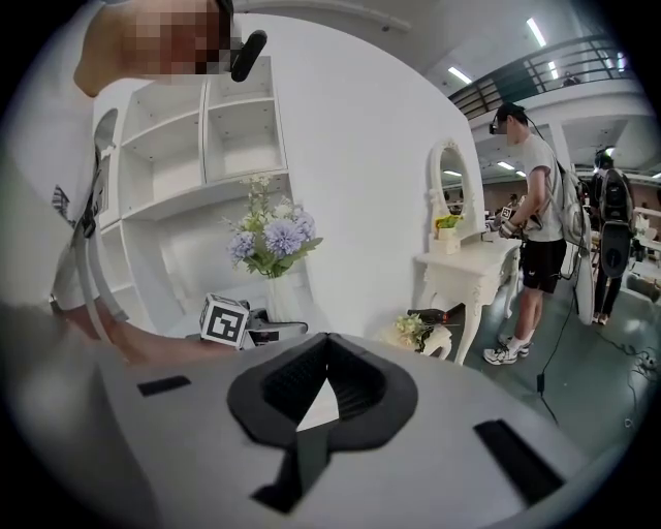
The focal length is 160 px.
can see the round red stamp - false
white dressing table (x, y) - <470, 271>
depth of the spot at pixel <348, 127> - 75.4 centimetres
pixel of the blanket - not in this picture
